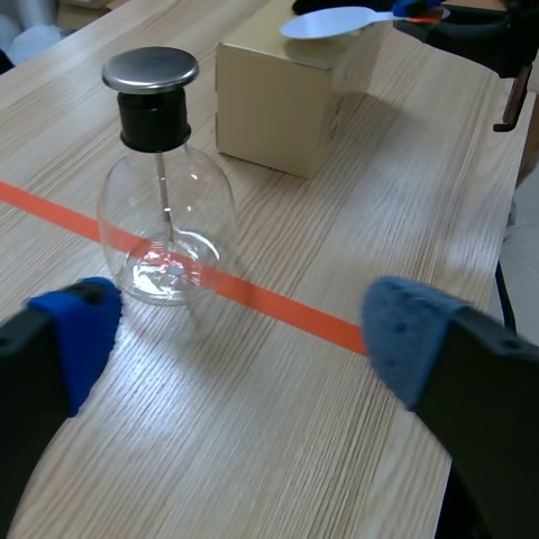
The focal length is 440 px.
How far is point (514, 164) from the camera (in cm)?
39.8
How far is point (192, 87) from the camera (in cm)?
51.3
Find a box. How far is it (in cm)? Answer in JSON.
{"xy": [288, 92], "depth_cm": 35.1}
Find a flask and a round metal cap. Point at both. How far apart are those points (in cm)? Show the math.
Flask: pixel (165, 202), depth ≈ 26.2 cm
Round metal cap: pixel (151, 70), depth ≈ 21.9 cm
Gap across the image ≈ 5.9 cm
Depth gap = 26.2 - 21.9 = 4.3 cm
Straight-line distance = √(gap across the image² + depth gap²) = √(5.9² + 4.3²) = 7.3 cm
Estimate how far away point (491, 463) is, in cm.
8.3
